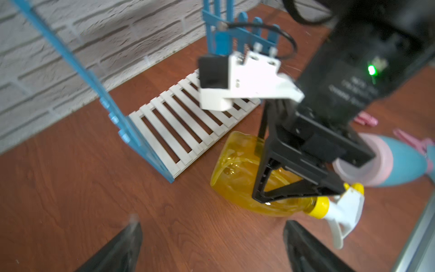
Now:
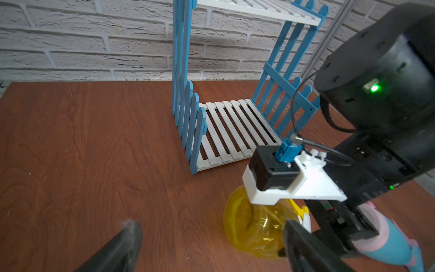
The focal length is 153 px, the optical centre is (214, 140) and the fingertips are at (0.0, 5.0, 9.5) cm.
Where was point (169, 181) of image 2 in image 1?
[150, 202]
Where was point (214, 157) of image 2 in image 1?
[186, 154]
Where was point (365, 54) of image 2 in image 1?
out of view
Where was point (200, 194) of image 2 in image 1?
[185, 201]
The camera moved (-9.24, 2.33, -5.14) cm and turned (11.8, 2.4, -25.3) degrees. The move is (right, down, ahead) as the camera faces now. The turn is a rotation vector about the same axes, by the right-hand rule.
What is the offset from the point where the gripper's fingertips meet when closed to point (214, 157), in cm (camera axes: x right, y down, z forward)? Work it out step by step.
Match in image 1: (186, 154)
Lens distortion: small
With the camera's turn undone = (186, 154) rotated by (-11.8, -2.4, 25.3) degrees = (168, 170)
Disparity in x = 168 - 214 = -46 px
Pixels from centre = 168 - 214 = -46 px
Depth = (focal length · move right - pixels from centre · move ahead) / disparity = (153 · (-9.24) - (-46) · (-5.14)) / (-46) = (-1413.72 - 236.44) / (-46) = -1650.16 / (-46) = 35.9 cm
Right of the camera ≈ 0.0 cm
Down from the camera ≈ 3.7 cm
Offset = (right, down, depth) - fingertips = (0.0, 3.7, 35.9) - (0.0, 5.0, 9.5) = (0.0, -1.3, 26.4) cm
Between the fingers? no
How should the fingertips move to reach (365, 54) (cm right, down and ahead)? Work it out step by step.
Match in image 1: out of view, so can't triangulate
Depth ≈ 11.1 cm
Right of the camera ≈ 11.0 cm
Down from the camera ≈ -5.9 cm
Offset = (right, down, depth) - fingertips = (11.0, -5.9, 11.1) - (0.0, 5.0, 9.5) = (11.0, -10.9, 1.6) cm
Between the fingers? no
